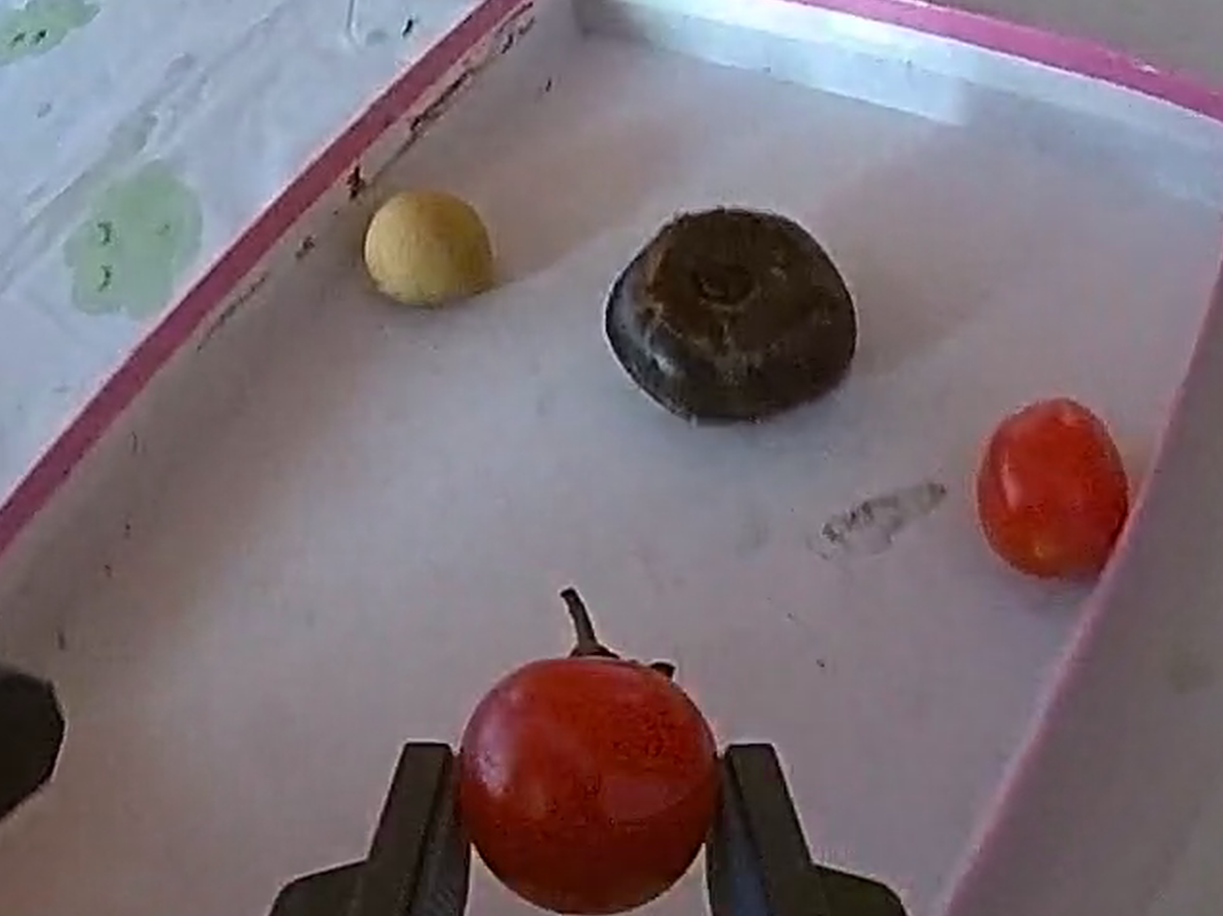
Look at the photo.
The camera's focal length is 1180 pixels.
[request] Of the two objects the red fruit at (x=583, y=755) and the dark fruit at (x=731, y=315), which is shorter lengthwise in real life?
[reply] The red fruit
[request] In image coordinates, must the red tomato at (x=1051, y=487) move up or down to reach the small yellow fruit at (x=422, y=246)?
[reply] Up
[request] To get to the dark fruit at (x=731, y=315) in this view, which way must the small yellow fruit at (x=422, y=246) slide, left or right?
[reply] Right
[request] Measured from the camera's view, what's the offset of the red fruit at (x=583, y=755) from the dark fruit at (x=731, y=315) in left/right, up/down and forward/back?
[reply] 2.7 cm to the left, 5.5 cm down, 11.0 cm back
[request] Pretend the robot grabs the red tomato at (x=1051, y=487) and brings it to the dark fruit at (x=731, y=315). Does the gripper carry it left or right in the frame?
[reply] Left
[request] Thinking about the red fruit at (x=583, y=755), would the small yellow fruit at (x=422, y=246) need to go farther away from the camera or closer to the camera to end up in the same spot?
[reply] Closer
